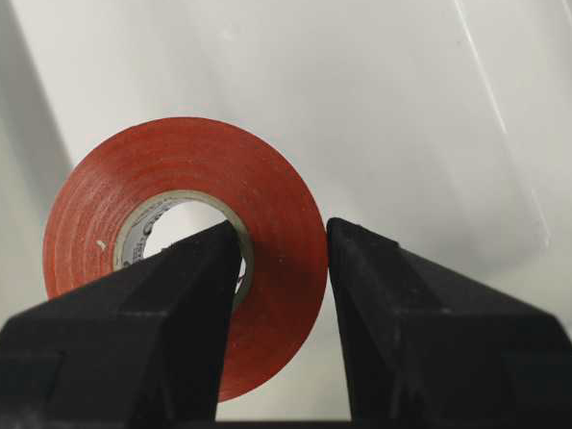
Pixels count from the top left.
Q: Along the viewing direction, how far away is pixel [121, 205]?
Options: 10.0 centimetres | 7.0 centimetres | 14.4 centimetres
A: 14.4 centimetres
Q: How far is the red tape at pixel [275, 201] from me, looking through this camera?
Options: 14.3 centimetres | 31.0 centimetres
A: 14.3 centimetres
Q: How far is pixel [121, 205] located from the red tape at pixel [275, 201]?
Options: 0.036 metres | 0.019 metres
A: 0.036 metres
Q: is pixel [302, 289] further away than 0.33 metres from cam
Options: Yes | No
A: No
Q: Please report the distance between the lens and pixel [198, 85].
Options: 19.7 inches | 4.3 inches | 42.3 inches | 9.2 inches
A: 9.2 inches
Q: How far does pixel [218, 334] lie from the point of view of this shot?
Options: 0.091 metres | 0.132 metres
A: 0.132 metres
